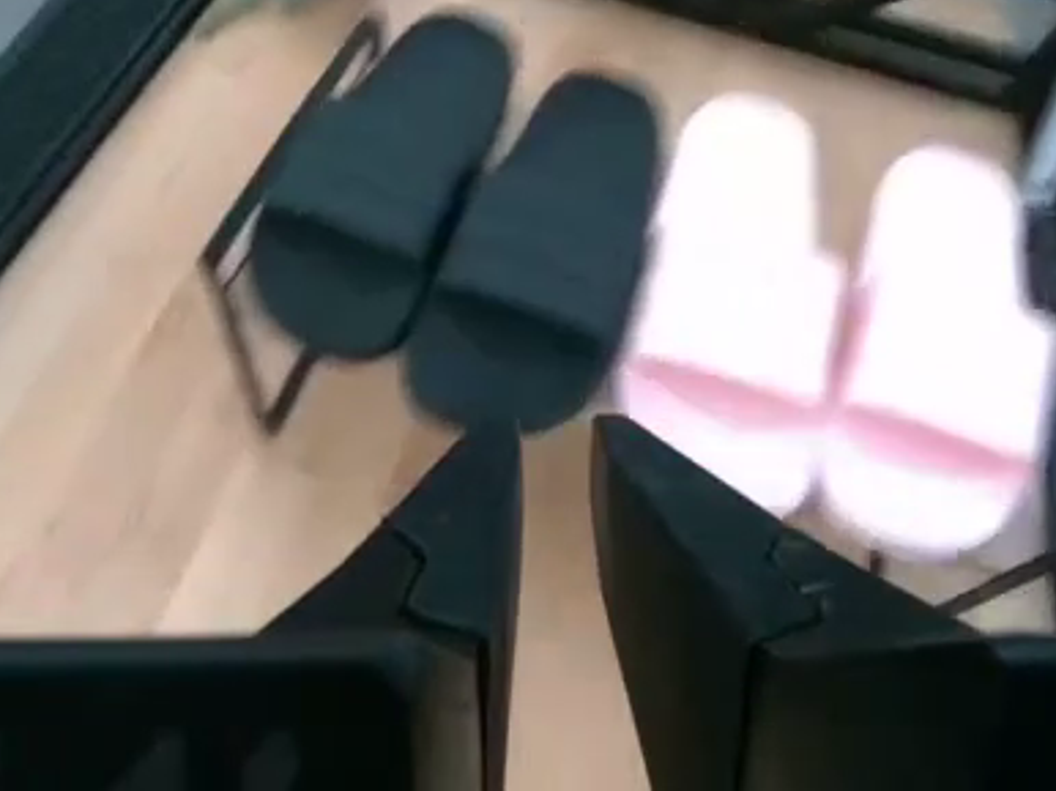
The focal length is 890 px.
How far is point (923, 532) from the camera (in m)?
0.392
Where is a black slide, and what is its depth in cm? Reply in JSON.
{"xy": [362, 201], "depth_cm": 41.7}
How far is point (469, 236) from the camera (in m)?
0.417
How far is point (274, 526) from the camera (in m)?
0.533
